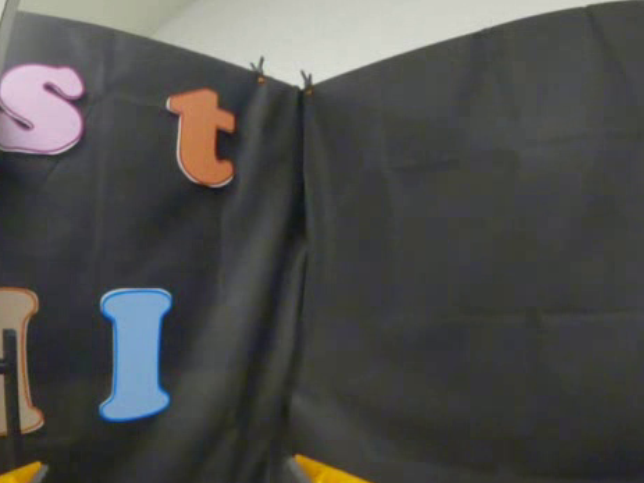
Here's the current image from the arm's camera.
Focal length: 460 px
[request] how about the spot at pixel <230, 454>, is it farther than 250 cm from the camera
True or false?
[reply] false
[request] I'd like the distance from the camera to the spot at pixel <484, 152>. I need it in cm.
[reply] The spot at pixel <484, 152> sits about 91.6 cm away.
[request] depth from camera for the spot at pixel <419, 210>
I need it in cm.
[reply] Close to 100.5 cm.
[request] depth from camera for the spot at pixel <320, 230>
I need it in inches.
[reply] Maybe 46.3 in.
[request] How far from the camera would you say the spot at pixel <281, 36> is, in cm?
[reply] Close to 147.8 cm.
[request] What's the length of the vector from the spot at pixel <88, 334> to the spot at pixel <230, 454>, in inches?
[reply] Somewhere around 21.1 in.
